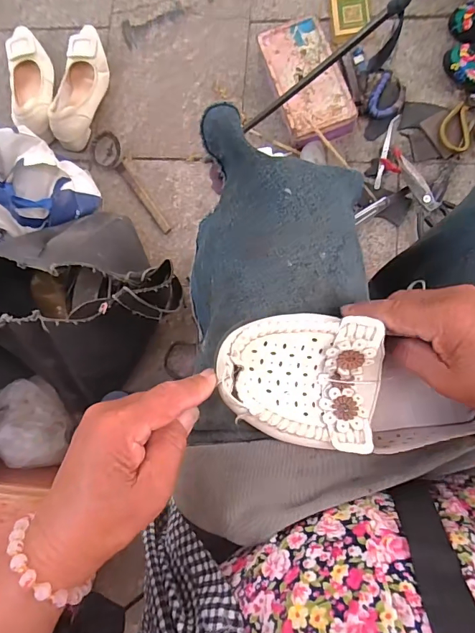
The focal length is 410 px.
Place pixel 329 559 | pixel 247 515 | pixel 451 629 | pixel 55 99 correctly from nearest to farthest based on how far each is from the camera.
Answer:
pixel 451 629, pixel 329 559, pixel 247 515, pixel 55 99

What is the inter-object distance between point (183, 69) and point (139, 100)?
4.10 inches

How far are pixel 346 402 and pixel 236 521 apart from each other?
4.33 inches

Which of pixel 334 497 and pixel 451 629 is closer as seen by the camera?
pixel 451 629

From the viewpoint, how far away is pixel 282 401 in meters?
0.276

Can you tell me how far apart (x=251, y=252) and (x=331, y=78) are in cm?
58.3

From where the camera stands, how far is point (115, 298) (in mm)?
526

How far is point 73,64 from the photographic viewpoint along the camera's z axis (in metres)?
0.802

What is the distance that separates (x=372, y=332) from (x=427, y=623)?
0.514 feet

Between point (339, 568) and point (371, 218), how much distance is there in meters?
0.608

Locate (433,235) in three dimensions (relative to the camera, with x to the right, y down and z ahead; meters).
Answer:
(0.206, -0.085, 0.431)

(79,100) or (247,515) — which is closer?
(247,515)

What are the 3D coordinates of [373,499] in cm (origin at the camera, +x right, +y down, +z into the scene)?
(9.4, 12.7, 28.3)

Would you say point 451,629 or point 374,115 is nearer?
point 451,629

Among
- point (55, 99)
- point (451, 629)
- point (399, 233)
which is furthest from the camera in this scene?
point (55, 99)

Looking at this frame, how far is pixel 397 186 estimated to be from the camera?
727 millimetres

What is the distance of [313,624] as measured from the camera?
215 mm

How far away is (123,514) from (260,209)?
0.709ft

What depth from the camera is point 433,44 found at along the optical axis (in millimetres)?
752

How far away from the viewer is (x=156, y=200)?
2.553 ft

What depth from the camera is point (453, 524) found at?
25.8 centimetres

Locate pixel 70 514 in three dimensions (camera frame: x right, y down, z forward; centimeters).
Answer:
(-8.9, 10.5, 21.8)

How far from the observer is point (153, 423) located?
0.234 m
